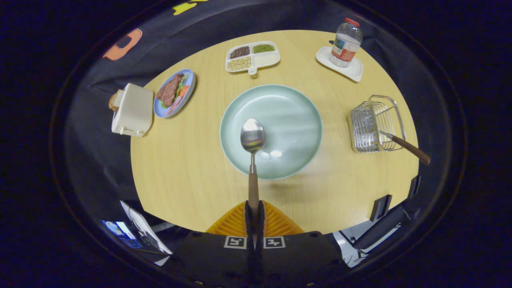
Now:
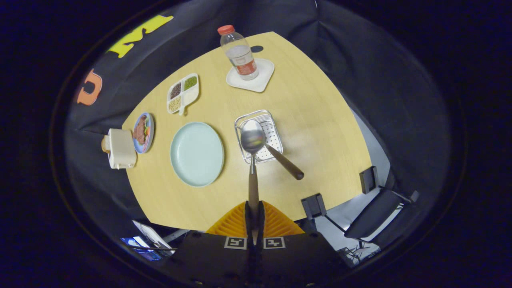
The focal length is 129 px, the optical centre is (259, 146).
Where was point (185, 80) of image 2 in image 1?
[254, 45]
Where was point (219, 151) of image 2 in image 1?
[308, 130]
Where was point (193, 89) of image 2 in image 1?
[269, 54]
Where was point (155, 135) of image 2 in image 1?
[192, 96]
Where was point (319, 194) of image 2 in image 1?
[387, 194]
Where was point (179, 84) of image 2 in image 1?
[245, 47]
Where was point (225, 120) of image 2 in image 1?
[318, 95]
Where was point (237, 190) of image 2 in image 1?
[318, 186]
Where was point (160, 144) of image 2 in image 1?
[199, 107]
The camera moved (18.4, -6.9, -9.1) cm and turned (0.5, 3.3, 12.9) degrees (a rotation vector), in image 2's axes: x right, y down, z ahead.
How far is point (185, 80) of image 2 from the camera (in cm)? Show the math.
Match in image 1: (254, 45)
Lens distortion: too large to triangulate
Depth by eye: about 38.7 cm
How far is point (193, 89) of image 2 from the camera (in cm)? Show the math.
Match in image 1: (269, 54)
Lens distortion: too large to triangulate
Depth by eye: about 36.9 cm
